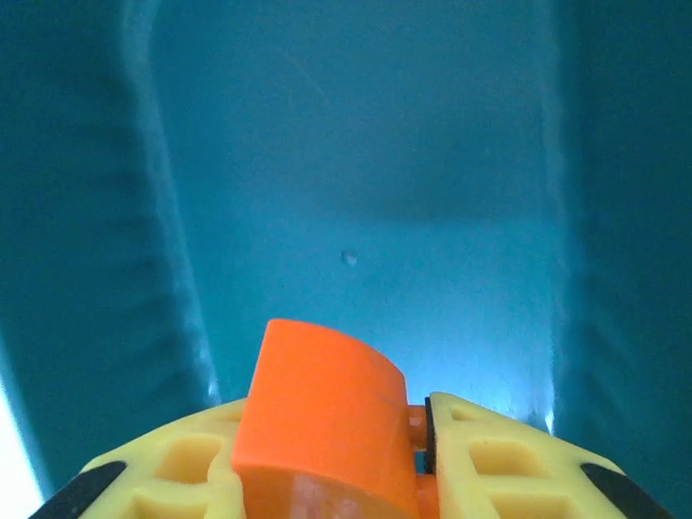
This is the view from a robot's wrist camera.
Input: Depth reading at pixel (238,43)?
Output: 5.4 in
Input: Estimate depth: pixel (340,496).
Output: 2.5 in
Input: Pixel (407,461) vs pixel (620,245): is the first one farther from the camera? (yes/no)
Output: no
Input: If I drew a straight line from pixel (340,496) to pixel (407,461), how long would it be?
Output: 0.6 in
Input: Pixel (195,276) and pixel (622,367): which of them is farther from the lens?
Output: pixel (195,276)
Input: Say the depth of pixel (655,360).
Output: 3.6 in
